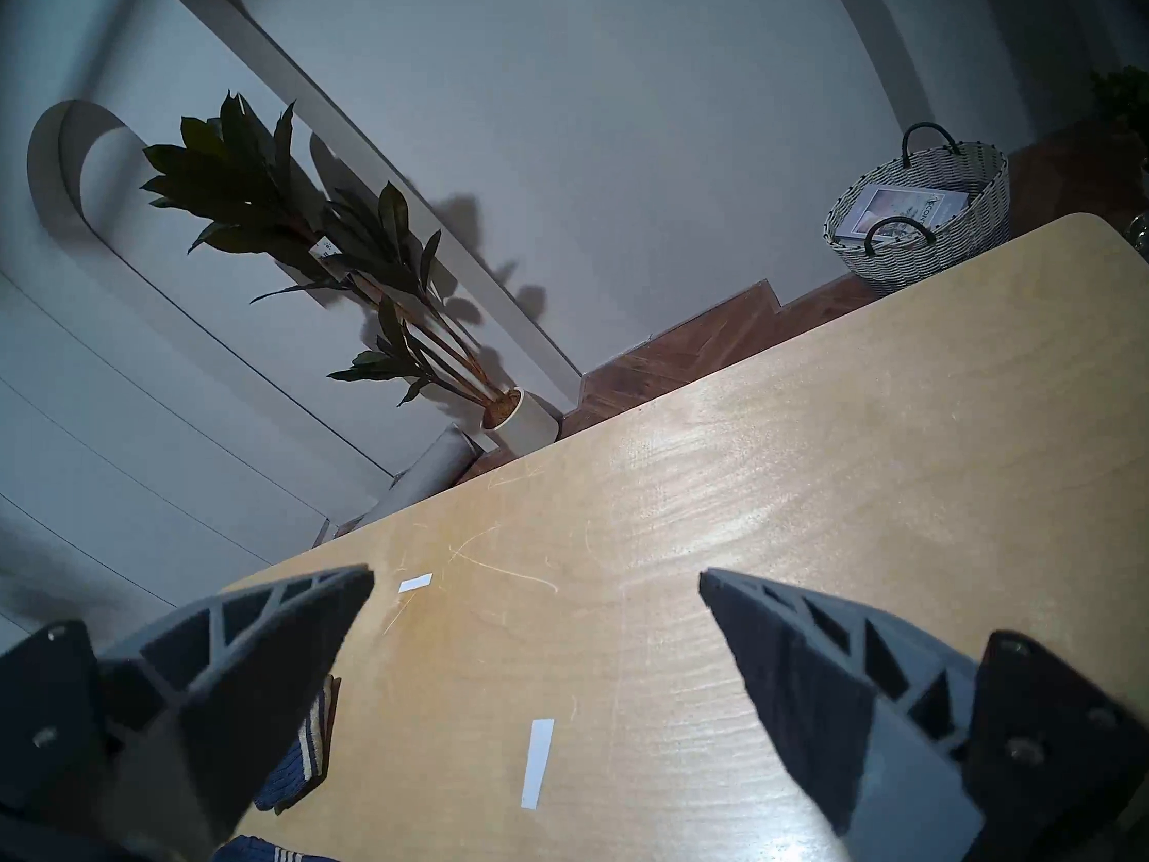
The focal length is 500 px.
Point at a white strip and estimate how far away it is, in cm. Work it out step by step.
Pixel: (540, 738)
Edges: (528, 809), (544, 718)
Span in pixels = sqrt((544 - 528)^2 + (809 - 718)^2) = 92 px
True span ≈ 4.5 cm
Distance = focal length * true span / span in pixels = 500 * 4.5 / 92 = 24.5 cm
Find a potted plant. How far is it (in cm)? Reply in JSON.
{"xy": [233, 173], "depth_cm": 122.6}
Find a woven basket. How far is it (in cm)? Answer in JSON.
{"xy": [976, 169], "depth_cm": 87.2}
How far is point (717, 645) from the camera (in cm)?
22.2
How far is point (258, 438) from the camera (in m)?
2.44
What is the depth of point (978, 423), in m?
0.20
